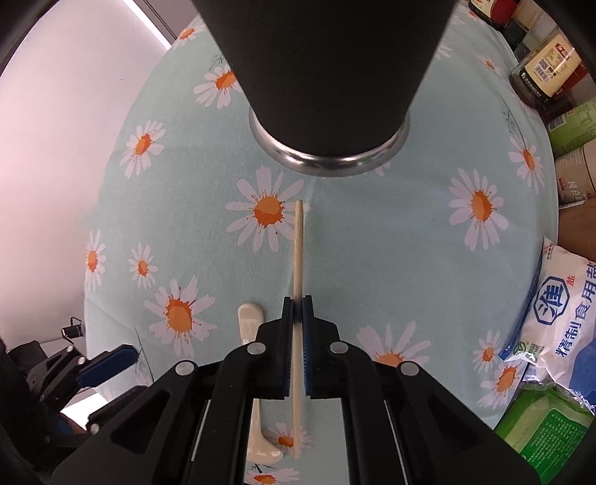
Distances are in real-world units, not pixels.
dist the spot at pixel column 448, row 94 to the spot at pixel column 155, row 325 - 12.5 in
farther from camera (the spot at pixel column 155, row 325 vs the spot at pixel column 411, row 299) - The spot at pixel column 155, row 325
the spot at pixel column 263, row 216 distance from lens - 5.8 in
